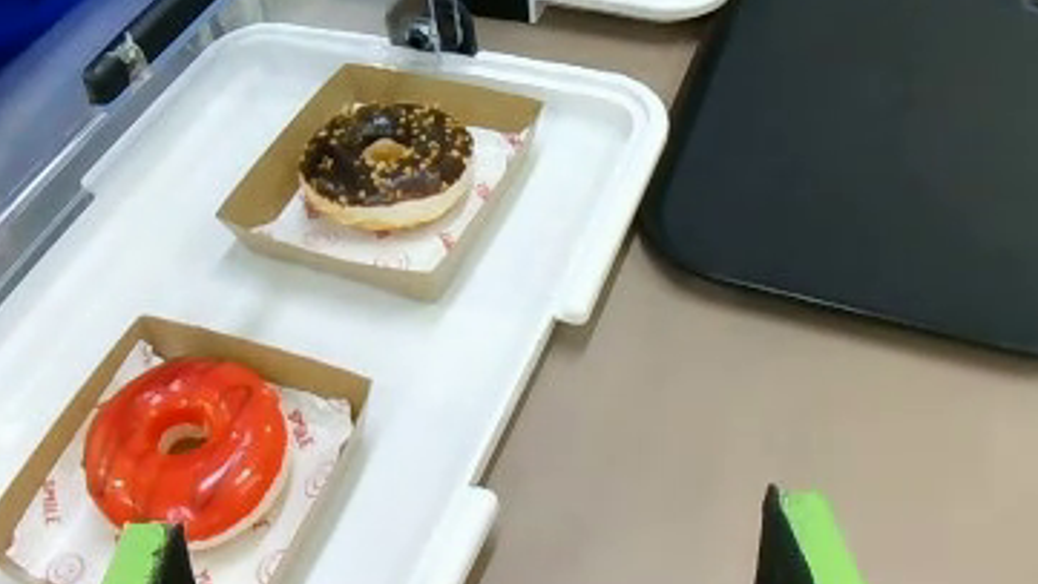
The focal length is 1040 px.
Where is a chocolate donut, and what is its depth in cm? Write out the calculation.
Position in the image: (386, 165)
Opposite edges: (300, 166), (470, 166)
Size in the image = 470 - 300 = 170 px
Physical size ≈ 9.2 cm
Depth = focal length × physical size / size in the image = 1040 × 9.2 / 170 = 56.3 cm
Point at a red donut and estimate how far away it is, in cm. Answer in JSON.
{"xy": [188, 444], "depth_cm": 43.9}
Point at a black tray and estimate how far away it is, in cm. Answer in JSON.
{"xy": [892, 145], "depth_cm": 55.7}
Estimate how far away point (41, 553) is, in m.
0.43
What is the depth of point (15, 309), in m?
0.55
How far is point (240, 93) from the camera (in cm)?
66.6
